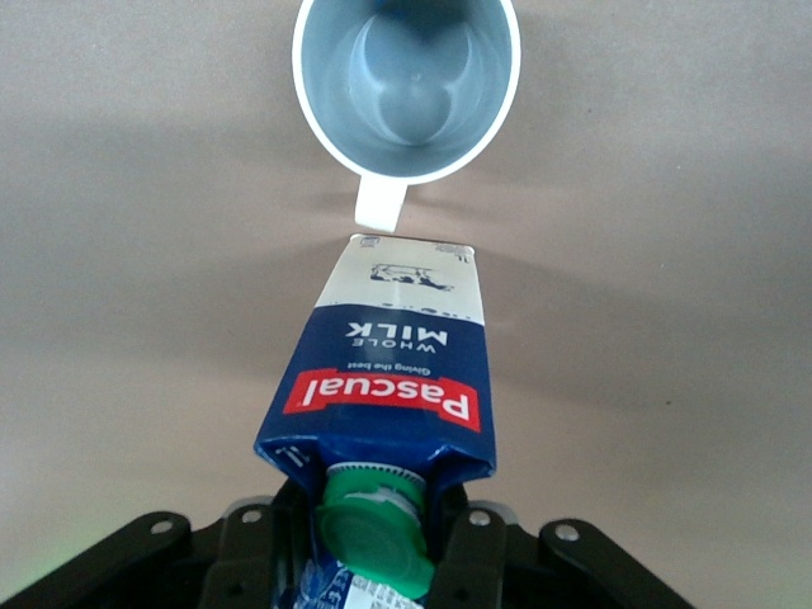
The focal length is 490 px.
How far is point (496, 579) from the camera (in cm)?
8.9
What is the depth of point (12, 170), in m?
0.29
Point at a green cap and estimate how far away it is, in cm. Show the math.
Pixel: (371, 510)
Edges: (374, 464), (374, 580)
Size in the image = 580 - 464 = 116 px
True size ≈ 3.0 cm
Distance from the camera = focal length × true size / size in the image = 490 × 3.0 / 116 = 12.7 cm
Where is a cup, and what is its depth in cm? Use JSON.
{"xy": [407, 83], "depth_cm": 25.7}
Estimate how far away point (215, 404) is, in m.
0.35
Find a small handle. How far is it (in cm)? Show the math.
Pixel: (382, 193)
Edges: (358, 198), (401, 207)
Size in the image = √((401 - 358)² + (207 - 198)²) = 44 px
True size ≈ 1.9 cm
Distance from the camera = focal length × true size / size in the image = 490 × 1.9 / 44 = 21.2 cm
